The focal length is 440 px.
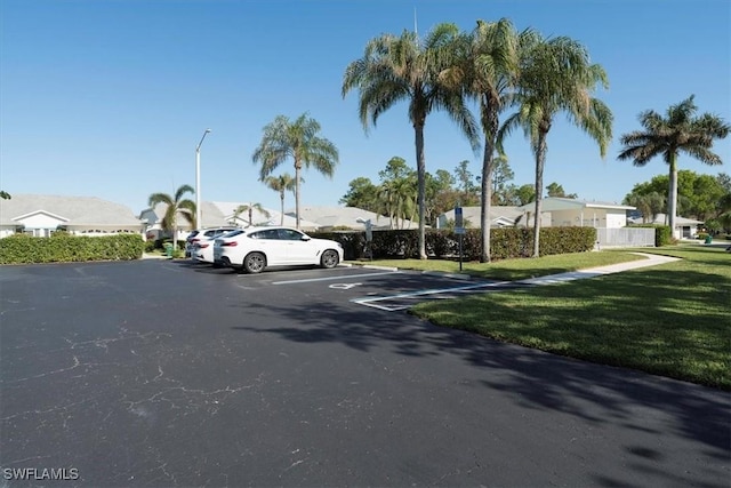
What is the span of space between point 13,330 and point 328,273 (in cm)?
883

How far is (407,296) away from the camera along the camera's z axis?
9750 mm

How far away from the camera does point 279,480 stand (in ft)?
9.07

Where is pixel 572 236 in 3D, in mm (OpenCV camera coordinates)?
(11138, -430, 23672)

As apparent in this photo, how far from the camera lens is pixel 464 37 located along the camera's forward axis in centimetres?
1688

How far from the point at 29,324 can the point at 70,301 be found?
2.49 metres

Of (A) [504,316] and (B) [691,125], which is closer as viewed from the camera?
(A) [504,316]

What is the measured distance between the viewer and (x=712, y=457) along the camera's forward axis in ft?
9.89

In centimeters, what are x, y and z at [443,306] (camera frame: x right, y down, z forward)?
(144, 115, 809)

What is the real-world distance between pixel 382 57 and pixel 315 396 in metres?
16.6

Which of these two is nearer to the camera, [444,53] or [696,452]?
[696,452]

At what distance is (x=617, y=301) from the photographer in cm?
855

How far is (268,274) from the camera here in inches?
566

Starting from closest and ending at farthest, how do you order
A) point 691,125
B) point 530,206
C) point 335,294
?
point 335,294 < point 691,125 < point 530,206

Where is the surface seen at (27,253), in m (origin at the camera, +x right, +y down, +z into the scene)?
(-17.81, 0.48, 23.25)

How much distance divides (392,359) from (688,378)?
3.04 metres

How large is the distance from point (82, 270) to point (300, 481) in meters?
19.1

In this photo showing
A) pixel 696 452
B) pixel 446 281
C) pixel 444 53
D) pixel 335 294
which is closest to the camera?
pixel 696 452

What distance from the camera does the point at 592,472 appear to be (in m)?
2.85

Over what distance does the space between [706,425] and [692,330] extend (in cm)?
321

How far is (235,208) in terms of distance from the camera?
2114 inches

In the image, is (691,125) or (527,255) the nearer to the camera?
(527,255)

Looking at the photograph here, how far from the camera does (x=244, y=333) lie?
6.45 meters
